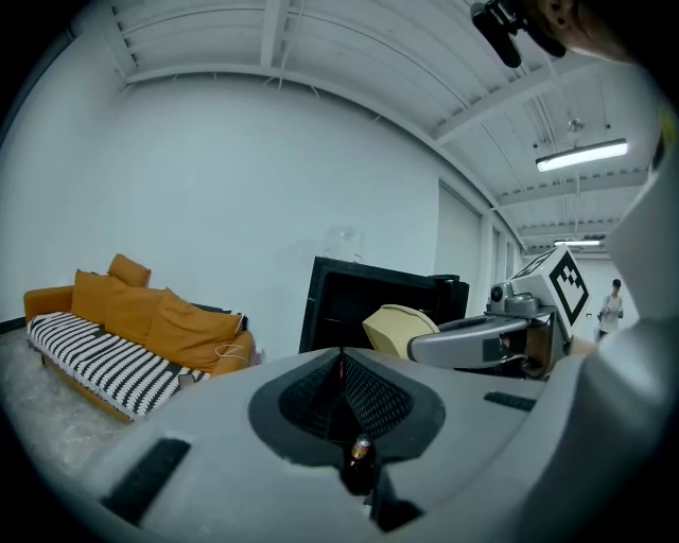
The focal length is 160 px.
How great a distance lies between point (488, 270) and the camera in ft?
6.86

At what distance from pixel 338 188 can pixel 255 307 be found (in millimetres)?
1080

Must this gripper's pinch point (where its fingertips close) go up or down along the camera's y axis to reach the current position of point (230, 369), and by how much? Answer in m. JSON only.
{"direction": "down", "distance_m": 0.378}

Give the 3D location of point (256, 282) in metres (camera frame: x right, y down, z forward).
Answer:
(-0.557, 0.087, 1.001)

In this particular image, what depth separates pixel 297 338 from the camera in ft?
3.59

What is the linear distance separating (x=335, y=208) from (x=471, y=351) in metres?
1.22

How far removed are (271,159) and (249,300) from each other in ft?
3.40

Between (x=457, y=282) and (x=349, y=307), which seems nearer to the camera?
(x=457, y=282)

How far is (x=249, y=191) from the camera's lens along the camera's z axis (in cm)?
96.4

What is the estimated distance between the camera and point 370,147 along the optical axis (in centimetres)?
128.5

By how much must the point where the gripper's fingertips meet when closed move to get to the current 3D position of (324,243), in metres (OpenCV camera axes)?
(-0.104, -0.219, 0.883)

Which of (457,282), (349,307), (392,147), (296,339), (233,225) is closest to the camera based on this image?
(457,282)

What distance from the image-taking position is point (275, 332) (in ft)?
3.43

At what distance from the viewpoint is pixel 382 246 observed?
1327 millimetres

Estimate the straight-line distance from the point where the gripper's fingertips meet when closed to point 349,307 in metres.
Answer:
0.40

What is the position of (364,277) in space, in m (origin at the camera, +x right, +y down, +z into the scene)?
(0.062, 0.019, 0.389)

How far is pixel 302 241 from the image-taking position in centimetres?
110.1

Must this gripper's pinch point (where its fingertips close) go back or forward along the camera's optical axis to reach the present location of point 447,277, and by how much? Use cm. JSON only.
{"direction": "forward", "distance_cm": 26.2}

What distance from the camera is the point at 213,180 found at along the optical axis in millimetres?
870

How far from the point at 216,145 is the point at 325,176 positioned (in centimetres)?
89.2

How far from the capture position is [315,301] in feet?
1.29

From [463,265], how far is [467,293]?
2.17 metres

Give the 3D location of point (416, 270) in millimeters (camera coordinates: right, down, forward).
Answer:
(751, 13, 1471)

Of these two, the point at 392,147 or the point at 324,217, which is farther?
the point at 392,147

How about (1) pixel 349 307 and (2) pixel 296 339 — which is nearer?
(1) pixel 349 307

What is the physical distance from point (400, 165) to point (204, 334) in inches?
82.11

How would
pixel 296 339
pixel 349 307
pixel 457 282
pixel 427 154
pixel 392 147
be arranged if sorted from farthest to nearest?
pixel 427 154 > pixel 392 147 > pixel 296 339 > pixel 349 307 > pixel 457 282
